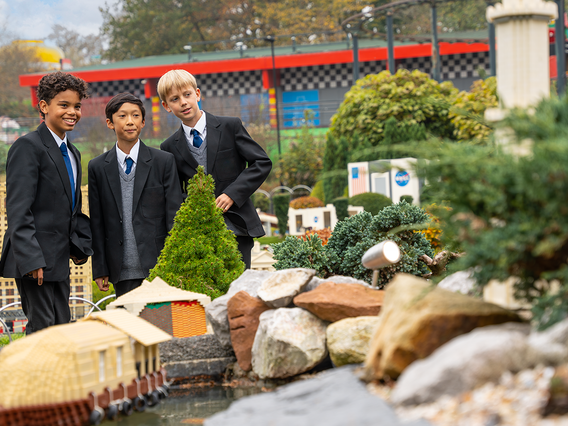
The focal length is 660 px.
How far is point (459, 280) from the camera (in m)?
3.631
